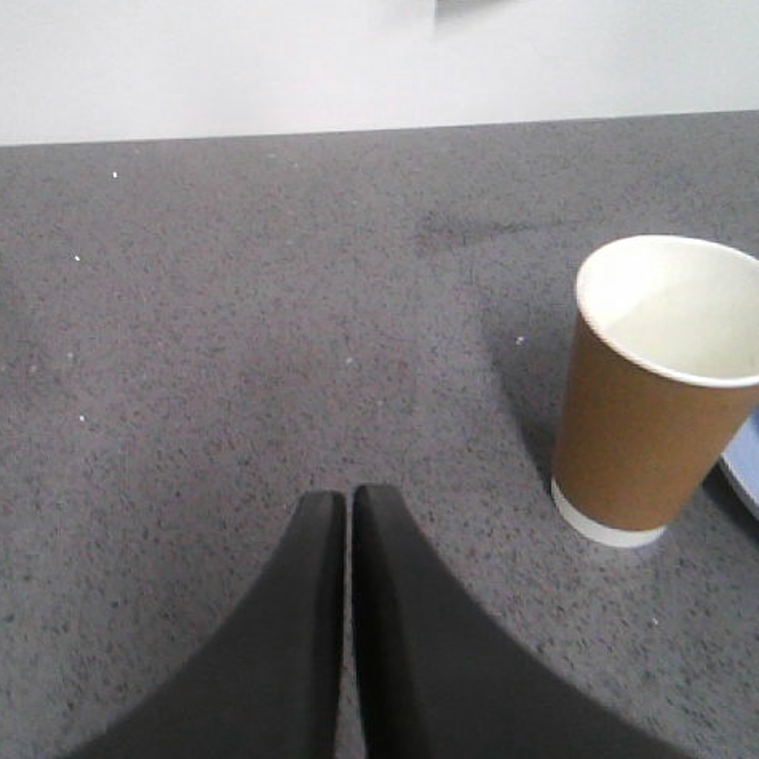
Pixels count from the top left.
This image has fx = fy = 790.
What is the longest measurement of the cup near (665, 393)? I need it in mm.
Approximately 133 millimeters
